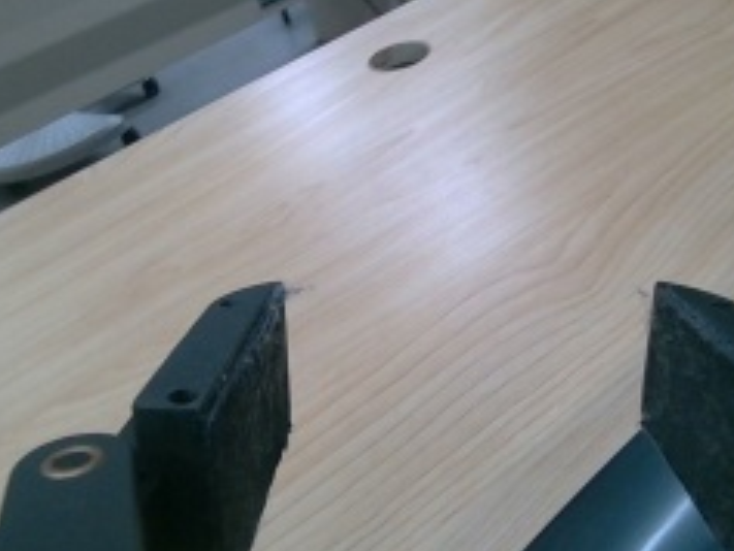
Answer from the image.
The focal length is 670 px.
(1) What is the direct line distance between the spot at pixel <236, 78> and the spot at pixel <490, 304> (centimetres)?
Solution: The distance is about 196.3 centimetres.
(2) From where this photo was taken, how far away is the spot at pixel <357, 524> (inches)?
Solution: Approximately 9.6 inches.
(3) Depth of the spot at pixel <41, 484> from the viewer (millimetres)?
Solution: It's 65 millimetres away.
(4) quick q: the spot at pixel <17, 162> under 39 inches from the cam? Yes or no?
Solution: No.
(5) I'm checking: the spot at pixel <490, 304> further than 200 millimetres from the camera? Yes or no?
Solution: Yes.
